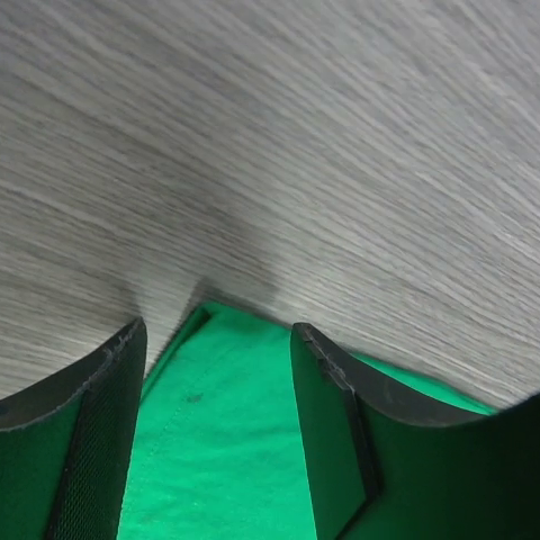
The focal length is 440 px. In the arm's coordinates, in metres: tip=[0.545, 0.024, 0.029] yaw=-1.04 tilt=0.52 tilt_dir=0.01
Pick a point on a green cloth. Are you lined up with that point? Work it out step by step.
Green cloth: at (219, 464)
Going straight down, the gripper lands at: (214, 312)
Offset right in the image: about 0.003 m
Offset up in the image: about -0.078 m
Image right, in the arm's axes = (cos(yaw), sin(yaw)) = (cos(-1.04), sin(-1.04)) = (0.506, -0.862)
Image up, in the arm's axes = (-sin(yaw), cos(yaw)) = (0.862, 0.506)
Move = offset right * image right + offset up * image up = 0.003 * (0.506, -0.862) + (-0.078) * (0.862, 0.506) = (-0.066, -0.042) m
Target = tip + move = (0.545, 0.024) + (-0.066, -0.042) = (0.479, -0.018) m
Length of the move = sqrt((-0.066)^2 + (-0.042)^2) = 0.078 m
Lined up (within 0.02 m)? 0.078 >= 0.02, so no
